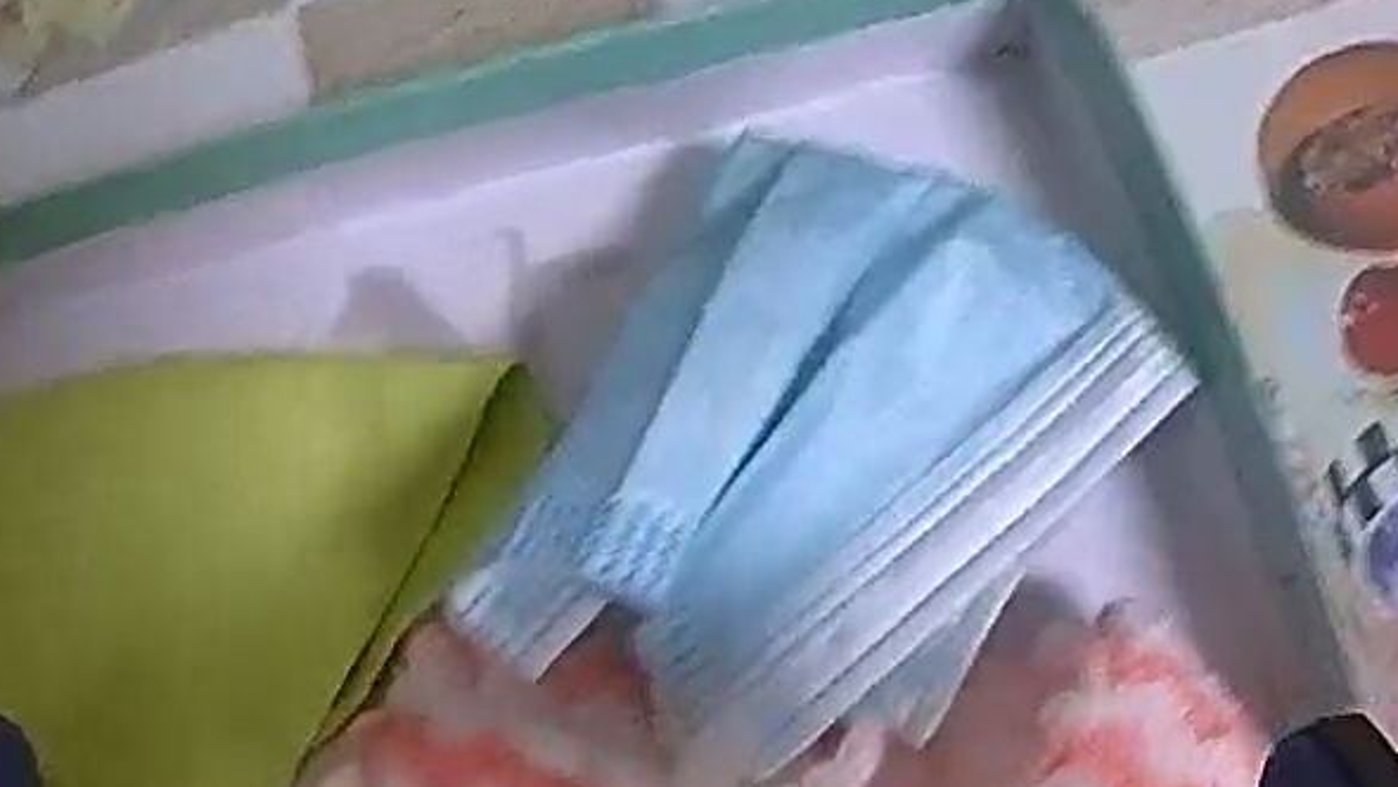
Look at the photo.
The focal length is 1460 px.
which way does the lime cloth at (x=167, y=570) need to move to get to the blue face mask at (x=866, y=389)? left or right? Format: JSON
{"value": "right"}
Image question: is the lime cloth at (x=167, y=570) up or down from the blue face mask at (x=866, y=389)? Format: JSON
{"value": "down"}
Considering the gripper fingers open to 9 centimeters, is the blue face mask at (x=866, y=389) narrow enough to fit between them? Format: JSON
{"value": true}
